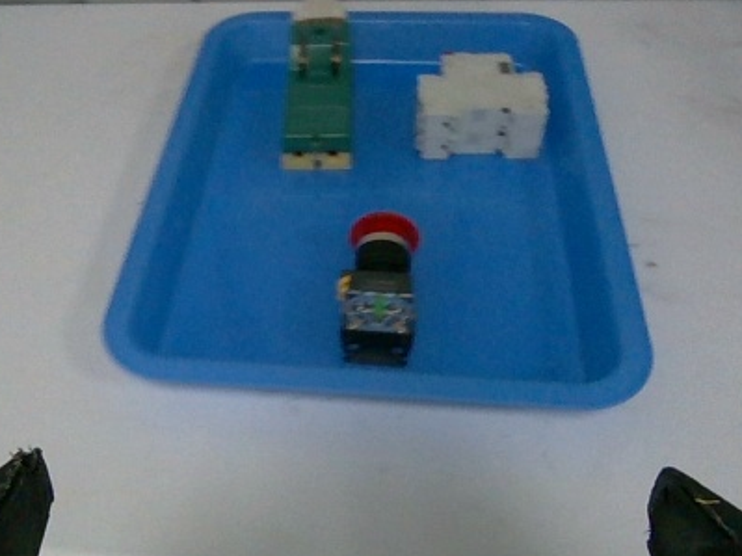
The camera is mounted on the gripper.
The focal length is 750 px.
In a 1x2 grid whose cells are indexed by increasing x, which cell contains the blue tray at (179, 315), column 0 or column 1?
Column 0
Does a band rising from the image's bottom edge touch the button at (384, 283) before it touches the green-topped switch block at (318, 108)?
Yes
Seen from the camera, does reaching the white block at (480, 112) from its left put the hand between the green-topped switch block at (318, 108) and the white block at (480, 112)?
Yes
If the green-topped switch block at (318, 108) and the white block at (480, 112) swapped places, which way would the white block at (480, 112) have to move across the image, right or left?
Left
